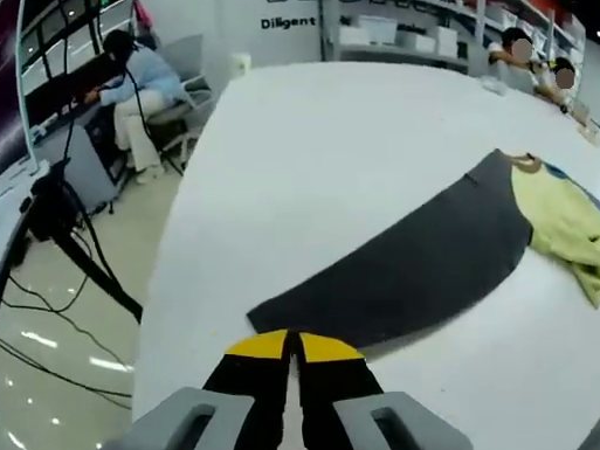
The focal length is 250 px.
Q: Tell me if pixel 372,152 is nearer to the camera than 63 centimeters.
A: yes
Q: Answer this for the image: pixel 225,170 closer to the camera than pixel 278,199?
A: no
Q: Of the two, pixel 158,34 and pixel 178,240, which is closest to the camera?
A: pixel 178,240
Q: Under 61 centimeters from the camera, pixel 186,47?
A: no
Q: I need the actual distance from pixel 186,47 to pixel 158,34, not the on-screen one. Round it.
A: 50 centimeters
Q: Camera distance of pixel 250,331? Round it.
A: 18 centimeters
